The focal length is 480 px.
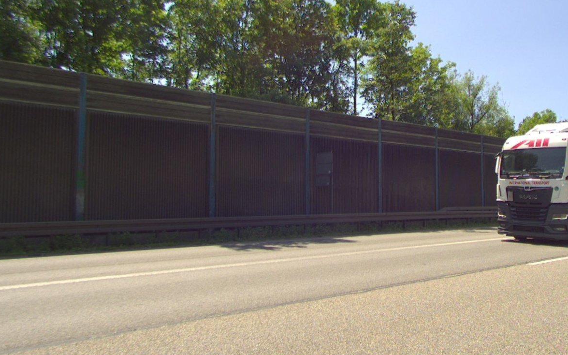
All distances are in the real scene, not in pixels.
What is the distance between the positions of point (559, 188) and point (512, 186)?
151cm

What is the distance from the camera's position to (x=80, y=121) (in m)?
14.4

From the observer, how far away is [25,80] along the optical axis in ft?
45.2

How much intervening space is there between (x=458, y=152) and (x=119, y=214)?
16.9 m

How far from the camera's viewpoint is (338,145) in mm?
19618

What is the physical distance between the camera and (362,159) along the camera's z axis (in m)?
20.3

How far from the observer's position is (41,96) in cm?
1397

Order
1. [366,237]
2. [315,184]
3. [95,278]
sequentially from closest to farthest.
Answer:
[95,278], [366,237], [315,184]

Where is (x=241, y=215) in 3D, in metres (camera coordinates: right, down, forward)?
(-1.43, 1.28, 16.98)

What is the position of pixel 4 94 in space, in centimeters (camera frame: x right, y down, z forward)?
(-722, -208, 1351)

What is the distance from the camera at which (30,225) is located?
12302mm

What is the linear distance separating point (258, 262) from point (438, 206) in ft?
49.1

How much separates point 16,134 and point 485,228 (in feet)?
57.9

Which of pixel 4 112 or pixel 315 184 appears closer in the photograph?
pixel 4 112

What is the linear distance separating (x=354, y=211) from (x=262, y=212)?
14.5 feet

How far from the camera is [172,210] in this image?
15695 mm

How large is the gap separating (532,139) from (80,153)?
45.1ft

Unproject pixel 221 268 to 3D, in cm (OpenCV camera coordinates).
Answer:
(-121, 171, 960)

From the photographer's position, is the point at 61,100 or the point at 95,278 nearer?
the point at 95,278

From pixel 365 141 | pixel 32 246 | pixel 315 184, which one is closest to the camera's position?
pixel 32 246

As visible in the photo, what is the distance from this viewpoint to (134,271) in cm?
937

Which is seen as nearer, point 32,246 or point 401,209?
point 32,246

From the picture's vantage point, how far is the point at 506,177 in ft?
49.9
